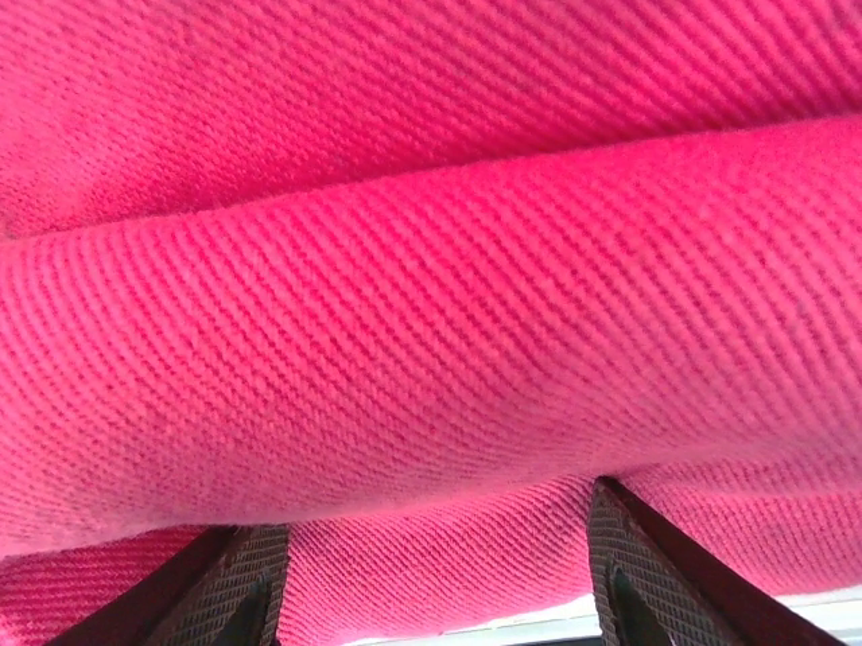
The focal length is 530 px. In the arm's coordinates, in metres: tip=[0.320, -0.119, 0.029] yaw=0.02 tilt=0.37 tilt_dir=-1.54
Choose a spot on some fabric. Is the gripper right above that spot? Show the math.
Fabric: at (381, 272)
Spot straight below the gripper: (438, 509)
Gap right in the image: about -0.006 m
Gap up in the image: about 0.056 m
Image right, in the arm's axes = (cos(yaw), sin(yaw)) = (cos(0.02), sin(0.02)) = (1.000, 0.020)
Image up, in the arm's axes = (-sin(yaw), cos(yaw)) = (-0.020, 1.000)
Move = gap right * image right + gap up * image up = -0.006 * (1.000, 0.020) + 0.056 * (-0.020, 1.000) = (-0.007, 0.056) m
Target = tip + move = (0.320, -0.119) + (-0.007, 0.056) = (0.313, -0.063) m
Distance to move = sqrt((-0.007)^2 + 0.056^2) = 0.056 m
Lined up (within 0.02 m)? 0.056 >= 0.02, so no
